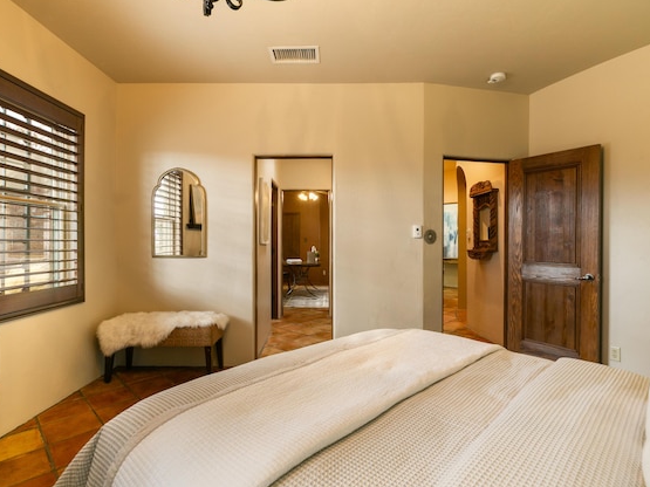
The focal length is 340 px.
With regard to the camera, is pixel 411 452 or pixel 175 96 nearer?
pixel 411 452

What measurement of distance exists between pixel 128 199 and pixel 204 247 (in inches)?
31.7

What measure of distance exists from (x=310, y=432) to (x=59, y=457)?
1834mm

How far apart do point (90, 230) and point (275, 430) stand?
8.53ft

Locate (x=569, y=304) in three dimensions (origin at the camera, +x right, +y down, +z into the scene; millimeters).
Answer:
(2043, 513, 2850)

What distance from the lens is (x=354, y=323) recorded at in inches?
120

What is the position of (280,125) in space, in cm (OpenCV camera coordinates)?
(-40, -106, 302)

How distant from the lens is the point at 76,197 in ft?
8.24

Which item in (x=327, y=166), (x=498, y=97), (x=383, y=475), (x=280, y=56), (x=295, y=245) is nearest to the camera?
(x=383, y=475)

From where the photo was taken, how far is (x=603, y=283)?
9.06 feet

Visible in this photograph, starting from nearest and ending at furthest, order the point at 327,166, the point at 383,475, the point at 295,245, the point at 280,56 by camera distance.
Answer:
the point at 383,475 → the point at 280,56 → the point at 327,166 → the point at 295,245

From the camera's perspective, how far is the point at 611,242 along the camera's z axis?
2719 mm

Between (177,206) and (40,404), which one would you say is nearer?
(40,404)

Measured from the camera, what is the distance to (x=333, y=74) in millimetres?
2856

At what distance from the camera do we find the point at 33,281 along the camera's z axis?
216 cm

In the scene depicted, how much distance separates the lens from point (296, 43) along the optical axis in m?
2.42

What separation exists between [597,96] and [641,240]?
3.97 feet

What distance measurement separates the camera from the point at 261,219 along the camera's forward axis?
3571mm

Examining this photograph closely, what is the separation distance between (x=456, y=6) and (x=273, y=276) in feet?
12.4

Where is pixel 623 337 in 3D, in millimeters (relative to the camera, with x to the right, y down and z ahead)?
(2315, 731, 2653)

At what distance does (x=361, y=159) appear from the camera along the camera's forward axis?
3.04 m

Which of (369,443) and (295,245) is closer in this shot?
(369,443)

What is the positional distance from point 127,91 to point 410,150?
2592 mm
